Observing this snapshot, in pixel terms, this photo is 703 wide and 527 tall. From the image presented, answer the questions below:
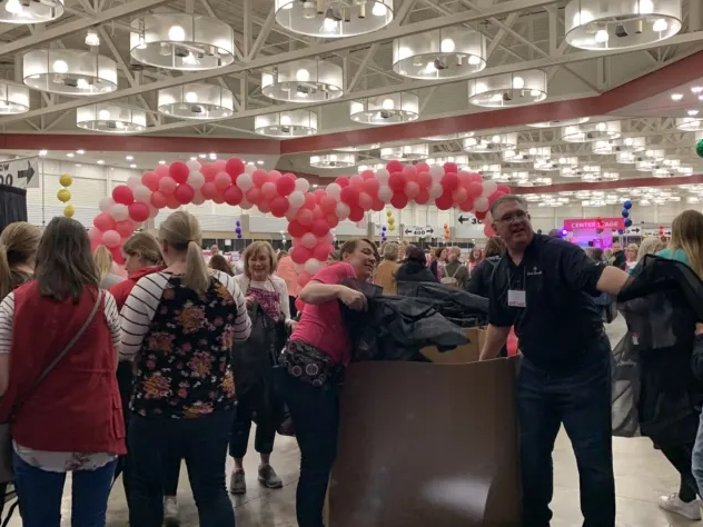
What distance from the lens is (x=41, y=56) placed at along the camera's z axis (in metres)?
7.67

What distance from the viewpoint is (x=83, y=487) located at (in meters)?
2.11

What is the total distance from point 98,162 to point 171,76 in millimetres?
9211

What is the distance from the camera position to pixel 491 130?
12.5m

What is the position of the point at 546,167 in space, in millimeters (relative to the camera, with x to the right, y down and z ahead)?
(5957, -2937, 19497)

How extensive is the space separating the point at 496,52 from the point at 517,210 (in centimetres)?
974

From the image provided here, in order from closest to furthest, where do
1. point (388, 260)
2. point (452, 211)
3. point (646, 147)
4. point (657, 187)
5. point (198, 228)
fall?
point (198, 228) < point (388, 260) < point (646, 147) < point (657, 187) < point (452, 211)

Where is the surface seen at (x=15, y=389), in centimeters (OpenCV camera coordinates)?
(-103, 39, 200)

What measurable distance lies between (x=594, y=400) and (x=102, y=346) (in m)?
1.89

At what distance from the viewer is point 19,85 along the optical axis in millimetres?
9166

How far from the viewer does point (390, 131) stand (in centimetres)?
1359

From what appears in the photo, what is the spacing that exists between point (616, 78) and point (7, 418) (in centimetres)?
1050

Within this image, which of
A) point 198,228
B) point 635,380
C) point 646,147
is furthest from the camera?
point 646,147

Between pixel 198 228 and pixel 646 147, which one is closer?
pixel 198 228

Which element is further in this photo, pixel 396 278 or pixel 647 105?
pixel 647 105

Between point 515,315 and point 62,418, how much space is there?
1824mm

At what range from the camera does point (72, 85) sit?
26.8 ft

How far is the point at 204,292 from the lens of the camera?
7.39ft

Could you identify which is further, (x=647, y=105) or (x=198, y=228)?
(x=647, y=105)

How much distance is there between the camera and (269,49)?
37.8ft

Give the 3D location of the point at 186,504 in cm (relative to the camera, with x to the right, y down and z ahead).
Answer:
(-90, 131, 355)

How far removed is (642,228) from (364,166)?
14.3 metres

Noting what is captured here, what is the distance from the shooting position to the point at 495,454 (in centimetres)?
296
